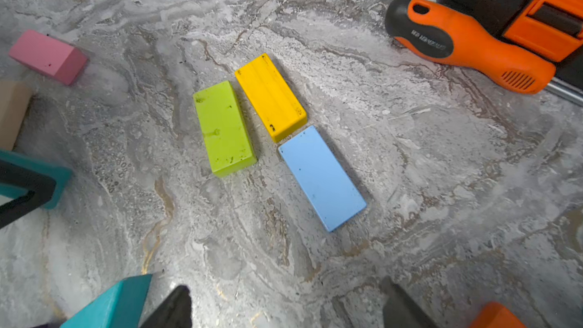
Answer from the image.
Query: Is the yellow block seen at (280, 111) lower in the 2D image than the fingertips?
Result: no
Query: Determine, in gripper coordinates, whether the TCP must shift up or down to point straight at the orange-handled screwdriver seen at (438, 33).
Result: up
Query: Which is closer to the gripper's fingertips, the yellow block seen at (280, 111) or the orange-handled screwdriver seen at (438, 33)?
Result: yellow block
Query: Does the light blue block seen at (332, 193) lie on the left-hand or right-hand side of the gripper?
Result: right
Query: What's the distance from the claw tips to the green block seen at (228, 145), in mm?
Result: 114
